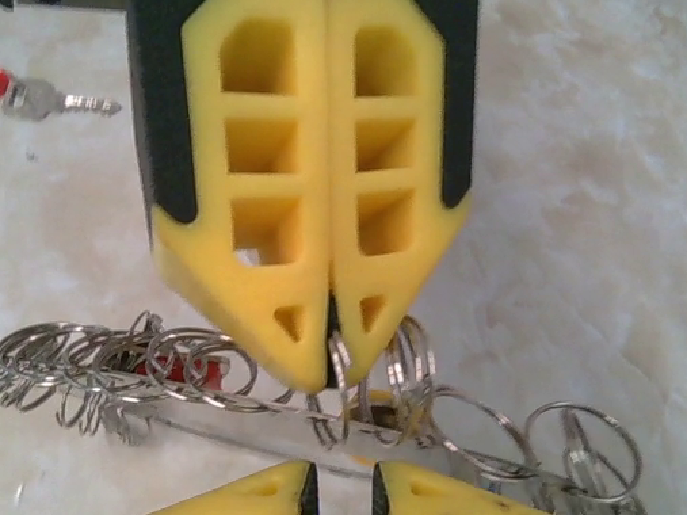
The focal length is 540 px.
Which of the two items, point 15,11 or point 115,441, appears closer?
point 115,441

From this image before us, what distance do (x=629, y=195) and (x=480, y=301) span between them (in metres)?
0.14

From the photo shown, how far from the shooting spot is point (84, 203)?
0.814 ft

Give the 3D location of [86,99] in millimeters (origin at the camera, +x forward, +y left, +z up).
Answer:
(277, 132, 81)

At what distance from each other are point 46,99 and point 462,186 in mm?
258

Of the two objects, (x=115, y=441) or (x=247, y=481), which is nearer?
(x=247, y=481)

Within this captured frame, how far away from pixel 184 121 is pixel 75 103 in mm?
241

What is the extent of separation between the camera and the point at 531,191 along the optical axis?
31.5 centimetres

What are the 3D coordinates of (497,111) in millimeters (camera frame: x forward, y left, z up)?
(342, -98, 92)

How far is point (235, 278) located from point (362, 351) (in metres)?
0.03

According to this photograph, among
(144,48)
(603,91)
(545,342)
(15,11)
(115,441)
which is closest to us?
(144,48)

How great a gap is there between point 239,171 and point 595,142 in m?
0.32

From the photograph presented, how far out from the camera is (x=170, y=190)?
72 mm

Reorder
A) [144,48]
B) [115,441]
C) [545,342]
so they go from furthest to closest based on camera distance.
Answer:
[545,342] → [115,441] → [144,48]

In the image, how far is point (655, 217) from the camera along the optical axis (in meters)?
0.33

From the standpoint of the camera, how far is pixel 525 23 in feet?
1.30

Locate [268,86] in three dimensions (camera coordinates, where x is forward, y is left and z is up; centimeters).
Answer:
(8.5, 1.2, 2.7)

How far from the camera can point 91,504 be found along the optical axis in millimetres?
189

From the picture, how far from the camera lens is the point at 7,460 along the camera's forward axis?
0.626 feet

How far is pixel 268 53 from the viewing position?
80 millimetres

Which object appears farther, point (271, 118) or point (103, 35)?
point (103, 35)

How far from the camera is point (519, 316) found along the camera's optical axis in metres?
0.27

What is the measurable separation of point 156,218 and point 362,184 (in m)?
0.03
